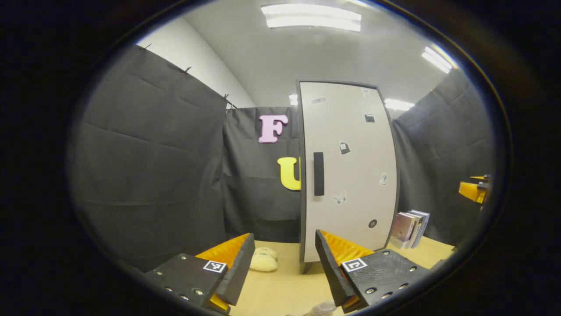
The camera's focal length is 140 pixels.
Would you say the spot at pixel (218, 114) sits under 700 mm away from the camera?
no
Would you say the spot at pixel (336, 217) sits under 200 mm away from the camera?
no
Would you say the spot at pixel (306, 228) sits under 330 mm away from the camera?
no
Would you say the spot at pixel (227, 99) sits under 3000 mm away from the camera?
yes
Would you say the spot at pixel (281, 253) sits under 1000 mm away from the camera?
yes
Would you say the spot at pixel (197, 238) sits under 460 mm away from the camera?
no
